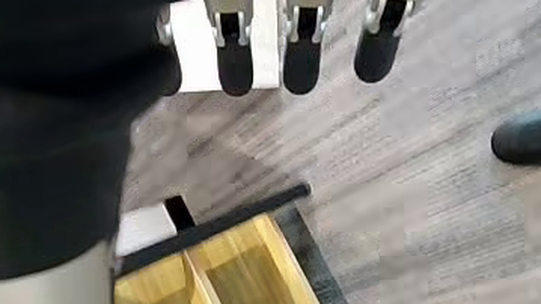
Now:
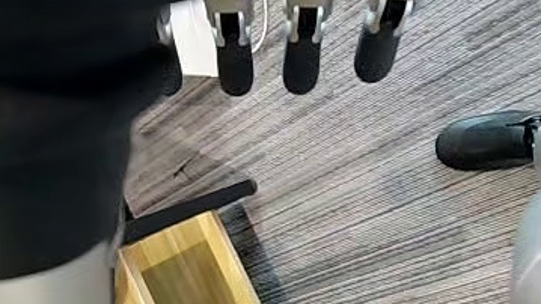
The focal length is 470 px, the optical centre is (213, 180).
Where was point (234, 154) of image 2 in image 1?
[287, 159]
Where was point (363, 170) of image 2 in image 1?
[417, 171]
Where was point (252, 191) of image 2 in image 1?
[306, 194]
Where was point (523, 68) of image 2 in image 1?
out of view
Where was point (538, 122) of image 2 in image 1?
out of view
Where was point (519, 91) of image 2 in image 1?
out of view
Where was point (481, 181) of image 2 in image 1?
out of view
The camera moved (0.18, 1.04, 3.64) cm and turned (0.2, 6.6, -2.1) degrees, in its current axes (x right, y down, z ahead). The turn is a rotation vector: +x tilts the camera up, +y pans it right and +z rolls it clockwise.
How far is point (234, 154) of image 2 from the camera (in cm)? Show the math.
In image 1: (287, 159)
Lens distortion: small
Corrected for the turn = (287, 159) rotated by (-0.2, -6.6, 2.1) degrees = (233, 163)
Disparity in y = 163 − 154 = 9 px, too small to triangulate
Estimated depth ≈ 76.5 cm
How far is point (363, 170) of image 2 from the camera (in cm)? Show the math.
In image 1: (417, 171)
Lens distortion: small
Corrected for the turn = (417, 171) rotated by (-0.2, -6.6, 2.1) degrees = (356, 179)
Disparity in y = 179 − 170 = 9 px, too small to triangulate
Estimated depth ≈ 65.9 cm
